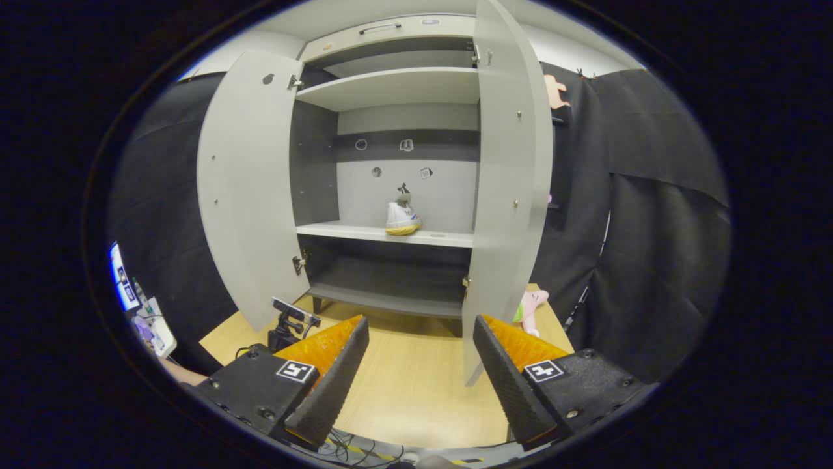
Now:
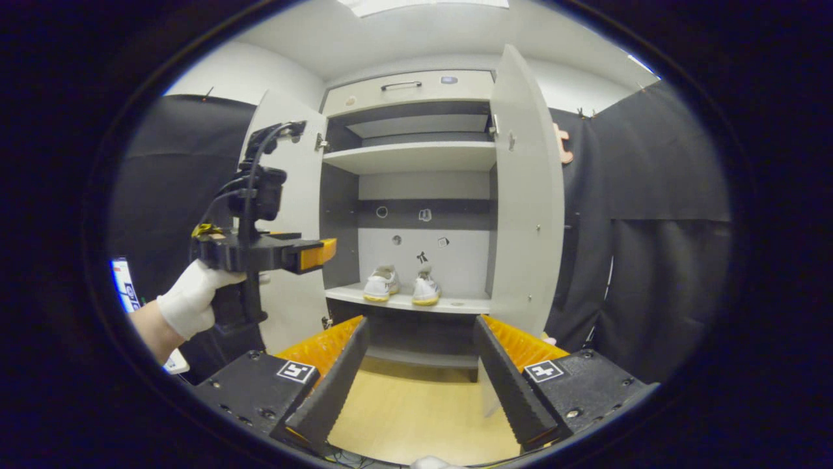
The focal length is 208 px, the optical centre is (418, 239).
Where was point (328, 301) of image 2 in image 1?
[299, 237]
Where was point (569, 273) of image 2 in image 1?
[563, 222]
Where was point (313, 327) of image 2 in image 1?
[285, 267]
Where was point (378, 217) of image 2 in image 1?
[357, 150]
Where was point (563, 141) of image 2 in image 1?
[560, 91]
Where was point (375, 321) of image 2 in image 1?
[355, 262]
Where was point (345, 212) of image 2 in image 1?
[321, 147]
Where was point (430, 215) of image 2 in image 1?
[412, 145]
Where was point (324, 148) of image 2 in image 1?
[297, 87]
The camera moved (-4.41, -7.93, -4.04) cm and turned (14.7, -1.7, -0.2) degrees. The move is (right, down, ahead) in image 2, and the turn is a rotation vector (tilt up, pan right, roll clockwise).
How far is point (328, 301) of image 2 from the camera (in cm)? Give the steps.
In image 1: (299, 237)
Lens distortion: too large to triangulate
Estimated depth ≈ 55.9 cm
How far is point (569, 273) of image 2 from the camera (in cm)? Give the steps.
In image 1: (563, 222)
Lens distortion: too large to triangulate
Estimated depth ≈ 83.6 cm
